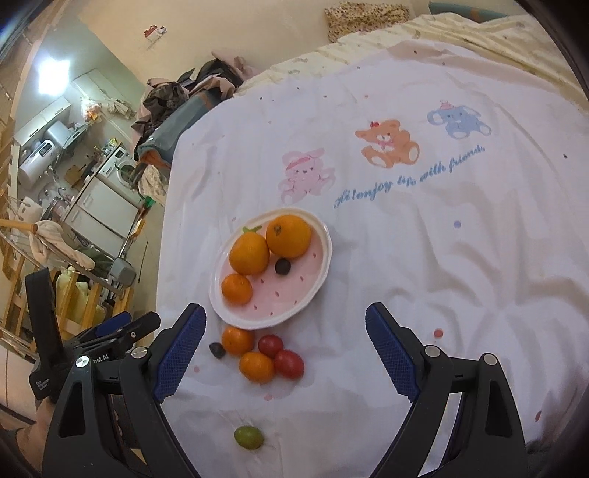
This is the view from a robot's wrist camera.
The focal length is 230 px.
### Looking at this photo, is point (153, 305) farther from the camera than point (112, 157)? Reply YES or NO.
NO

### Please tell me the depth of point (474, 183) as seen from the camera. Answer in a sentence.
The distance from the camera to point (474, 183) is 21.5 cm.

### Point (474, 183) to point (103, 318), how far? Answer in a sentence.
The direct distance between point (474, 183) and point (103, 318) works out to 218.1 cm.

### Is point (257, 177) located more distant from the camera compared to point (103, 318)? Reply YES or NO.
NO

### Tell me the distance from the viewpoint to point (289, 348). Answer in a sentence.
From the lens, point (289, 348) is about 25.2 cm away.

### What's the depth to point (348, 90)? Answer in a sentence.
In camera coordinates, point (348, 90) has a depth of 48.8 cm.

